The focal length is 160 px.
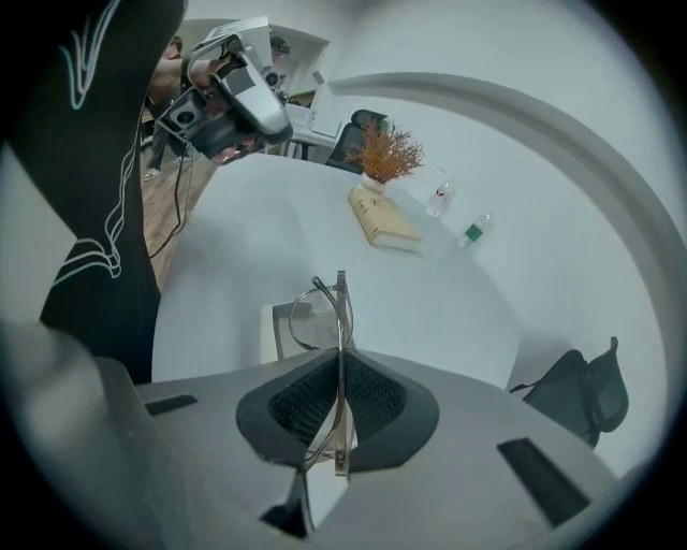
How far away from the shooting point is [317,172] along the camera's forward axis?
56.8 centimetres

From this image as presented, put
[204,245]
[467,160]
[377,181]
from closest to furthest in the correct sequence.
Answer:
[204,245] → [377,181] → [467,160]

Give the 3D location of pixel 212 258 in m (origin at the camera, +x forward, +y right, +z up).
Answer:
(0.201, -0.194, 0.019)

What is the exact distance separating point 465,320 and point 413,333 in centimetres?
18.8

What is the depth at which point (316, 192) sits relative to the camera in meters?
0.443

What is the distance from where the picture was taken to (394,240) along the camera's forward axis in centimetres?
38.0

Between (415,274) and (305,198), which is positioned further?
(305,198)

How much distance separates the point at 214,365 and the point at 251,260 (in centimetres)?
15.1

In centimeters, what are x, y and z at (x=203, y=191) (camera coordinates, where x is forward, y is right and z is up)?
(27.9, -32.0, 18.2)

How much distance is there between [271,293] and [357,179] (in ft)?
2.225

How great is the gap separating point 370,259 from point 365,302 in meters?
0.110

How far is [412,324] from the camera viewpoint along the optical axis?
10.31 inches

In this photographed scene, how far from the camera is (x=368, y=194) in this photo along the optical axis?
463mm

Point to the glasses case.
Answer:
(278, 333)

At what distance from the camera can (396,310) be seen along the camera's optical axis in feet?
0.881

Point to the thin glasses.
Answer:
[339, 310]

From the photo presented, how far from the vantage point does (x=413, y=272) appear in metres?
0.365

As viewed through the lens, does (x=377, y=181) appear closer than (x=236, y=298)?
No

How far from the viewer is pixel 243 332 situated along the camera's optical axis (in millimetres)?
162
